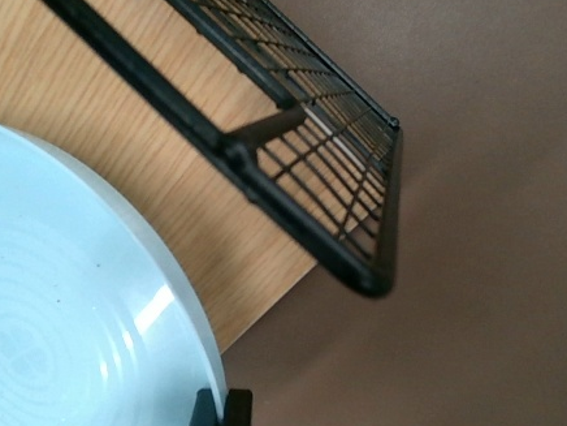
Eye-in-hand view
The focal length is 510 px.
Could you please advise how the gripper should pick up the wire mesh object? Grip one of its thick frame bars.
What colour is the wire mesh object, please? Black
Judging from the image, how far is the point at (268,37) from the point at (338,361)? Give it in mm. 235
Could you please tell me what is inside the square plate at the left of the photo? The plate is actually round, and it looks empty apart from a few tiny specks.
